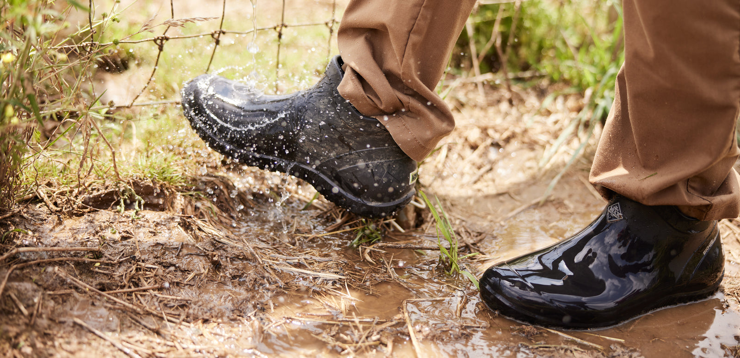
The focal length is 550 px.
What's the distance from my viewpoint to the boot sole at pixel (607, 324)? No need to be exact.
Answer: about 0.65 meters
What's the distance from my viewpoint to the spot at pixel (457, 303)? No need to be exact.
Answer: about 0.67 meters
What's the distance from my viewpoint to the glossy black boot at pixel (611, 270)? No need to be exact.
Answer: about 0.65 meters
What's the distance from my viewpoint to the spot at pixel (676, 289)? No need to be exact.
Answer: about 0.67 meters
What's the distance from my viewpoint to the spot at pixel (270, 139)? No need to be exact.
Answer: about 0.77 meters
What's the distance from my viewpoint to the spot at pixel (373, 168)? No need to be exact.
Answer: about 0.74 meters
